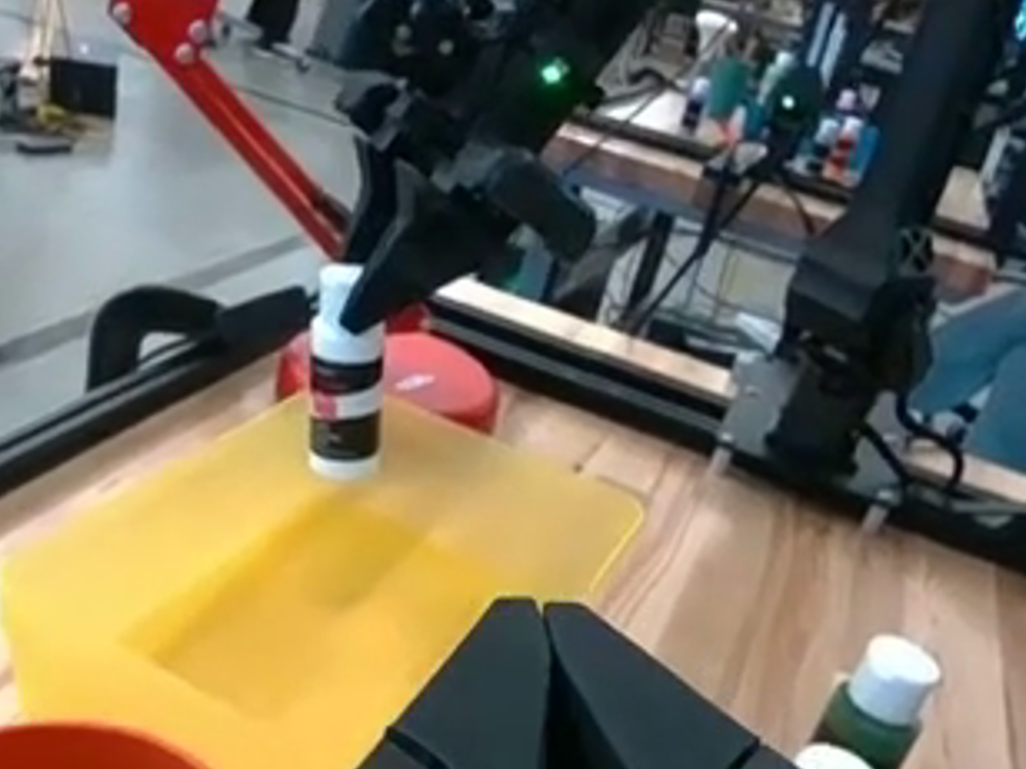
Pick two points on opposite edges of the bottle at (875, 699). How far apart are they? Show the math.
Real size: about 3.2 cm
Endpoints: (847, 682), (921, 727)
Size in the image = sqrt((921 - 847)^2 + (727 - 682)^2) = 87 px
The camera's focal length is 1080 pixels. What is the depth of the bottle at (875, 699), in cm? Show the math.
Depth = focal length * real size / size in the image = 1080 * 3.2 / 87 = 39.7 cm
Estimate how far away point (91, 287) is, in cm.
290.3
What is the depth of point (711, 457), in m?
0.757
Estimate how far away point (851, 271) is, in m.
0.673
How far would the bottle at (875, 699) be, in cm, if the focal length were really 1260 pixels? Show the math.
Depth = focal length * real size / size in the image = 1260 * 3.2 / 87 = 46.3 cm
